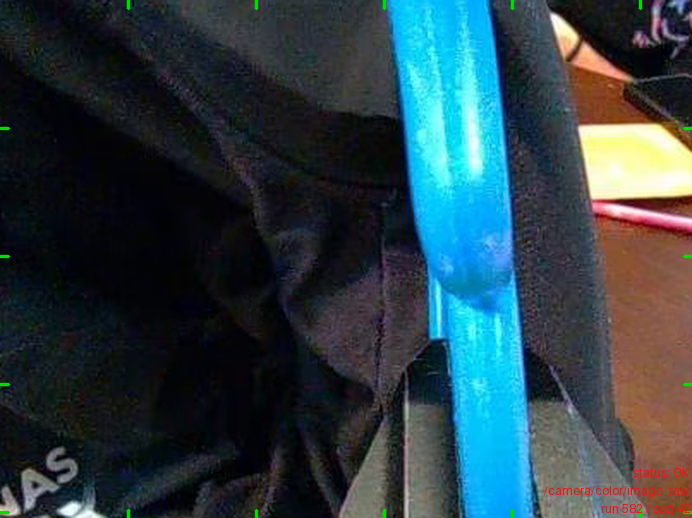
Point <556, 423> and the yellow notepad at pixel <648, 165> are 54.0 cm apart.
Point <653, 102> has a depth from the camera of 64.8 cm.
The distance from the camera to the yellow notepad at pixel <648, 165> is 55.7 cm.
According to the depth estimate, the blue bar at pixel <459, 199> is 5.8 cm from the camera.
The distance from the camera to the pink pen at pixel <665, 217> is 49.8 cm.
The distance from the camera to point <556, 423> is 7.8 cm.
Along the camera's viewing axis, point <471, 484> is 6.2 cm out.
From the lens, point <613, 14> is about 82.3 cm away.
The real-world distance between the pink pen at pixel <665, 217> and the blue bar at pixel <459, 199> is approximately 49.7 cm.
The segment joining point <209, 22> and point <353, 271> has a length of 5.1 cm.
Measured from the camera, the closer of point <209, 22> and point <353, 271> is point <209, 22>.
